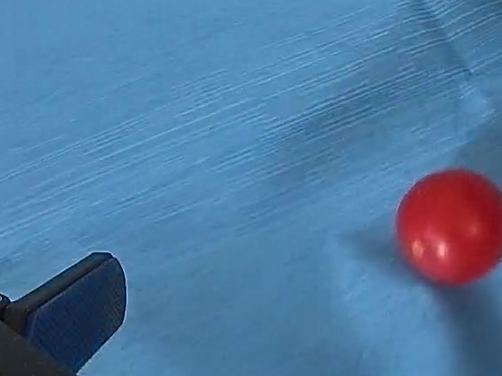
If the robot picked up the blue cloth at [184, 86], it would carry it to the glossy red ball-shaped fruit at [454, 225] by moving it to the right in the frame.
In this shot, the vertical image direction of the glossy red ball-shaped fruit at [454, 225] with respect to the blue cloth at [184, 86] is down.
